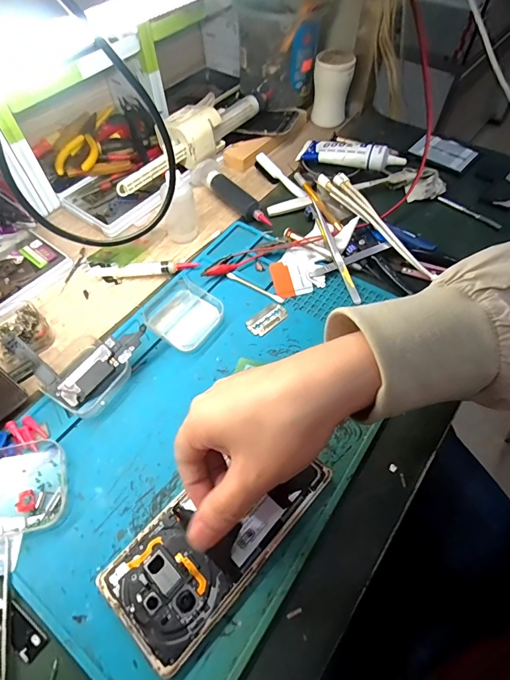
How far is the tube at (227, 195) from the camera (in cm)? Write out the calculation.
Opposite edges: (190, 170), (271, 225)
Real size ≈ 11.9 cm
Size in pixels = √((271 − 190)² + (225 − 170)²) = 98 px
Focal length ≈ 380 px
Distance from the camera = focal length × real size ÷ size in pixels = 380 × 11.9 ÷ 98 = 46.1 cm
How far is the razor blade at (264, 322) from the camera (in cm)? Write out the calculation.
Opposite edges: (250, 332), (284, 307)
Real size ≈ 4.2 cm
Size in pixels = √((284 − 250)² + (332 − 307)²) = 42 px
Distance from the camera = focal length × real size ÷ size in pixels = 380 × 4.2 ÷ 42 = 38.0 cm
